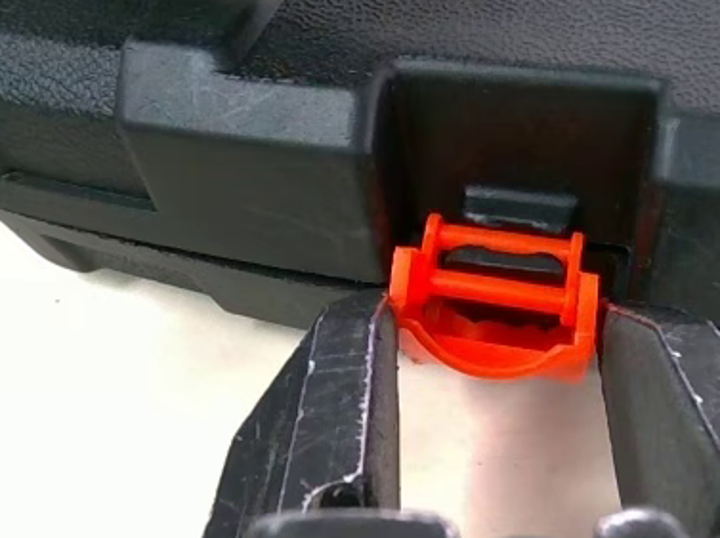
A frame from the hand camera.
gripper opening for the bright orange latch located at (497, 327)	3 cm.
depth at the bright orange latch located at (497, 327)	11 cm.
